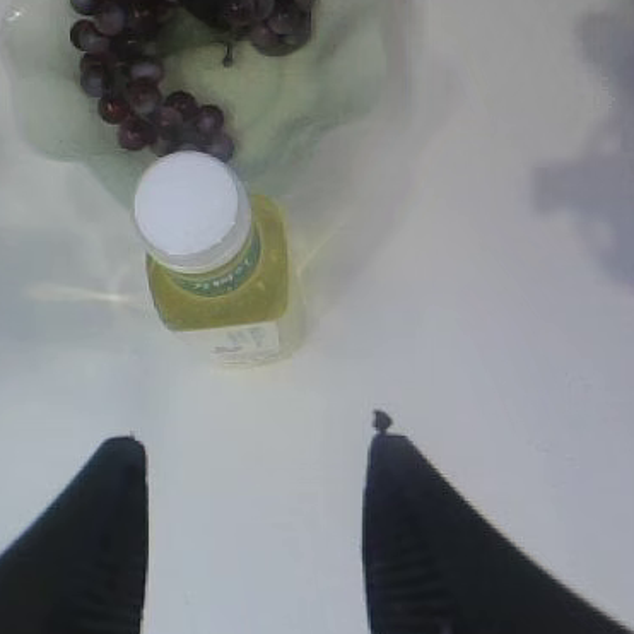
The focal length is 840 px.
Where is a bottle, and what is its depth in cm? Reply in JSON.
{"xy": [221, 277], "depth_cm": 31.5}
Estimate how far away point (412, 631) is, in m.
0.092
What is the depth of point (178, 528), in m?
0.461
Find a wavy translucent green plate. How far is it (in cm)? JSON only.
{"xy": [281, 99], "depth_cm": 51.3}
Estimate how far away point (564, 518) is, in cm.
43.8
